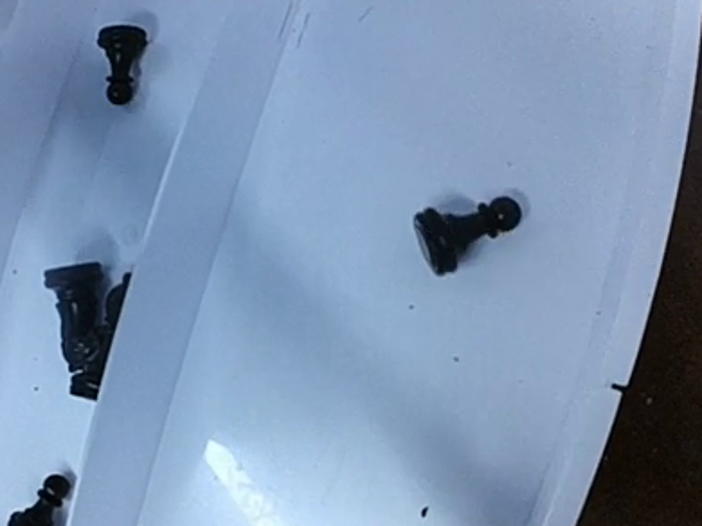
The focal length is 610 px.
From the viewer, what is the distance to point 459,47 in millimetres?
151

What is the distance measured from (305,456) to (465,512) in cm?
4.2

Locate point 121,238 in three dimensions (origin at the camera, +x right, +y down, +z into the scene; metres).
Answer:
(-0.067, -0.008, 0.171)

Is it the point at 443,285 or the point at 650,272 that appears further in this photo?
the point at 443,285

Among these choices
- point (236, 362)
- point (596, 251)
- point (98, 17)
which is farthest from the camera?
point (98, 17)

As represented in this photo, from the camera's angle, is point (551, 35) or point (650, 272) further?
point (551, 35)

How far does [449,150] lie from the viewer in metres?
0.148

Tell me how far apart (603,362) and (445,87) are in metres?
0.083

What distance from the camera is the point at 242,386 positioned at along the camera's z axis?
0.154 metres

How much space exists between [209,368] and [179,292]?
23mm

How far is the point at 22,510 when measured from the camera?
169mm

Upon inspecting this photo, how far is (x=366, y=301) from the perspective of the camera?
148 millimetres

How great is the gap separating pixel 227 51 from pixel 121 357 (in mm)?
80

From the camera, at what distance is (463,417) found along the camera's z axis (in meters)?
0.138

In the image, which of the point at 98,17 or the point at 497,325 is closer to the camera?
the point at 497,325

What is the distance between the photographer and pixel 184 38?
0.577 feet

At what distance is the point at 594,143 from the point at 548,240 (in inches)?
1.06

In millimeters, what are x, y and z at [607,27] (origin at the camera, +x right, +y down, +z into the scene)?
(67, -61, 141)

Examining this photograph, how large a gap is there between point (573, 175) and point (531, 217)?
0.014 m

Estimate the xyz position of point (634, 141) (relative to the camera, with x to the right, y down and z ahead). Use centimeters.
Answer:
(6.9, -3.0, 13.6)

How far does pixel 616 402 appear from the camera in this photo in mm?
95

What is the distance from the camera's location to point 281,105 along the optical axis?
0.163m

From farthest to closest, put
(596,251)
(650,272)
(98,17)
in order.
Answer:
1. (98,17)
2. (596,251)
3. (650,272)
